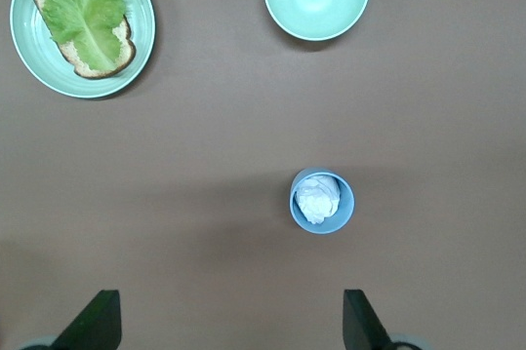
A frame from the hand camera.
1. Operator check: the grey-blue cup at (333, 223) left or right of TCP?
right
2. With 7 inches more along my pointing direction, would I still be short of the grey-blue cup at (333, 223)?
yes
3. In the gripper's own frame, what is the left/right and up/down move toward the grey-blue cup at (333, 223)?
4.3 inches to the right, 2.2 inches down
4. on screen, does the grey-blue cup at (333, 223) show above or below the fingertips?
above
